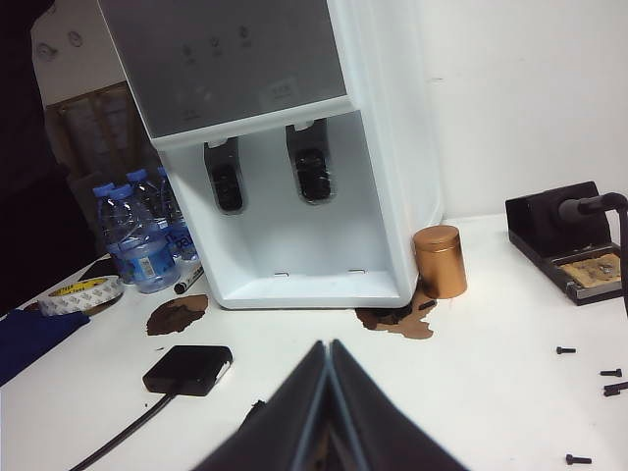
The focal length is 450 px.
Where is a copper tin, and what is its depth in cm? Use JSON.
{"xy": [438, 261], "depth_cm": 44.7}
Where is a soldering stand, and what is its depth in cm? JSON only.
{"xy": [563, 240], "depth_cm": 45.4}
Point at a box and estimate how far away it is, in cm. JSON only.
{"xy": [187, 369], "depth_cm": 42.1}
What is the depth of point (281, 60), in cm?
37.6
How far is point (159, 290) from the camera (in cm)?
67.9
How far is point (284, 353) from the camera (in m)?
0.44
